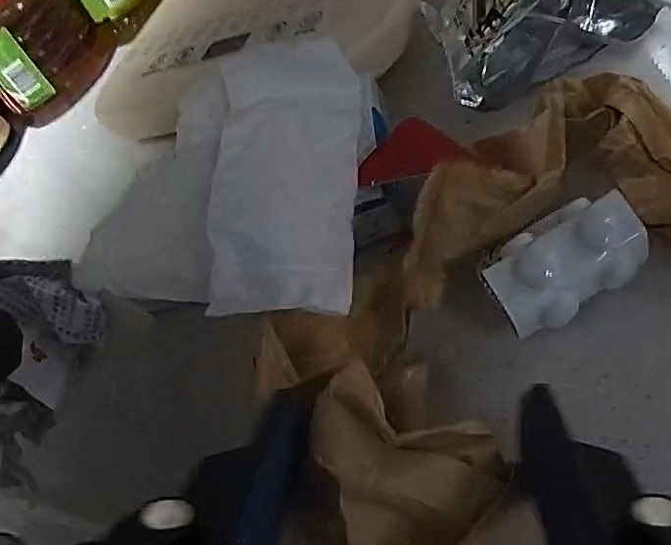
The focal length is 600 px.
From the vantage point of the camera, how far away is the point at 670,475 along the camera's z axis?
0.119 metres

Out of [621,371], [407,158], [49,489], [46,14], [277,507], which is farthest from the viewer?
[46,14]

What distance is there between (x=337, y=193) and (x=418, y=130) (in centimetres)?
3.1

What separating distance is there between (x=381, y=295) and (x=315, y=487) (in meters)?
0.054

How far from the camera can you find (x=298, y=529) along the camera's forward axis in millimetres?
114

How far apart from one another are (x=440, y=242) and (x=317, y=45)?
0.331 ft

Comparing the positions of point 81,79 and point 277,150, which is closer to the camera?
point 277,150

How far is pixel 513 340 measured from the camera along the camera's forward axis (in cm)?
15.6

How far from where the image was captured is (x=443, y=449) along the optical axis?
11.2 centimetres

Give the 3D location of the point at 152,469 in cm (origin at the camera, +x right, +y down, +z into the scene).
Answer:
(-6.2, 6.5, 18.5)

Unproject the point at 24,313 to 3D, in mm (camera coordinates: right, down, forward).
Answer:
(-89, 12, 156)

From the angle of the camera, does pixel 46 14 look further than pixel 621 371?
Yes

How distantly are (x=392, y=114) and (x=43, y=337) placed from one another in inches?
5.75

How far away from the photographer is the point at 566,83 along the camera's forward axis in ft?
0.504

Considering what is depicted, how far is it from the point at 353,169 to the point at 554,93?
6.1 centimetres

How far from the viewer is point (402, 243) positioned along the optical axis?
0.165m

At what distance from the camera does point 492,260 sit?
148 mm

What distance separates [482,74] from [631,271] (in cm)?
7.7

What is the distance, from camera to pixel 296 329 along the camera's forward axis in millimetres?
147

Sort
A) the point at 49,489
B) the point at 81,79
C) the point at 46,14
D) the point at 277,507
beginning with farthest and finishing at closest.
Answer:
1. the point at 81,79
2. the point at 46,14
3. the point at 49,489
4. the point at 277,507

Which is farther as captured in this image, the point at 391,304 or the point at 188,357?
the point at 188,357

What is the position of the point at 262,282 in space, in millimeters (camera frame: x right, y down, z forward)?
(-19, 3, 156)

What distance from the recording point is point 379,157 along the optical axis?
17.3 cm
